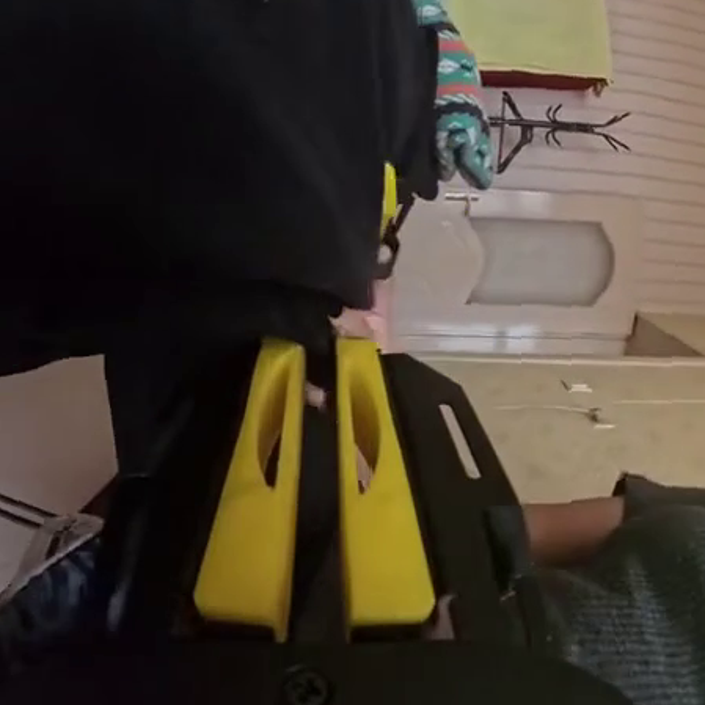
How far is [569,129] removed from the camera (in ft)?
7.044

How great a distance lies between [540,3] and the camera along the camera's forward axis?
1.781 meters

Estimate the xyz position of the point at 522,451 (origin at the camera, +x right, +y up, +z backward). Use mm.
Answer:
(520, -301, -1285)

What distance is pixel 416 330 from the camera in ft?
9.257

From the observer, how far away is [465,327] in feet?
9.102

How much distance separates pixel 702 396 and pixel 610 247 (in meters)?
1.299

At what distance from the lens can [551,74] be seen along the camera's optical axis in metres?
1.941

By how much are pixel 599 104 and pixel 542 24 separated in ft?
2.066

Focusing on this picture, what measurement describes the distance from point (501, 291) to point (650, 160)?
130.7cm

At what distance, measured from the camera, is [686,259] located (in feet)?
8.049

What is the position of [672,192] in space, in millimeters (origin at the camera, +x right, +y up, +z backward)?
(2071, 1012, -2319)

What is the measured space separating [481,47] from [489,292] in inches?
55.74

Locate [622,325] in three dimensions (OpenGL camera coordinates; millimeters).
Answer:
(1779, 170, -2618)

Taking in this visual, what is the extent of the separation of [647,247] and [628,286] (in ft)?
0.945

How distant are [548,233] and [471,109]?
192.6 cm

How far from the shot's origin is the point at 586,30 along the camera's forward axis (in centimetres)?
181.0

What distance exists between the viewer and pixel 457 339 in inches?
110.26

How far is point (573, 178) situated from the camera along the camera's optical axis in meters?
2.347
